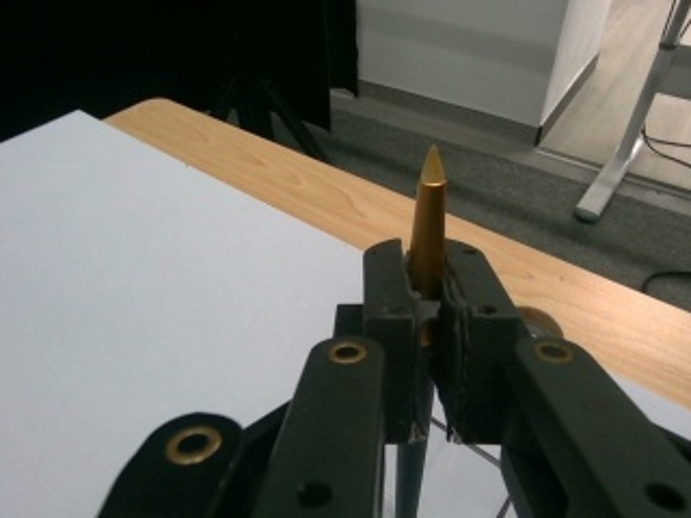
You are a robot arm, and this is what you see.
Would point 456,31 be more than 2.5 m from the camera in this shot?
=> no
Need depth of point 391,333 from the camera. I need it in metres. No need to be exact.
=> ~0.08 m
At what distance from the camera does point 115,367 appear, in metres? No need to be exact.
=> ~0.31 m
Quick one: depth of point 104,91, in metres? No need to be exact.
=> ~1.11 m
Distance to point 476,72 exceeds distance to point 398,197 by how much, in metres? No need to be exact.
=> ~1.10 m
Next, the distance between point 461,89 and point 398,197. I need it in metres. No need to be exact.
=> ~1.33 m
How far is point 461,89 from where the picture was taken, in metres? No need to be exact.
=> ~1.61 m
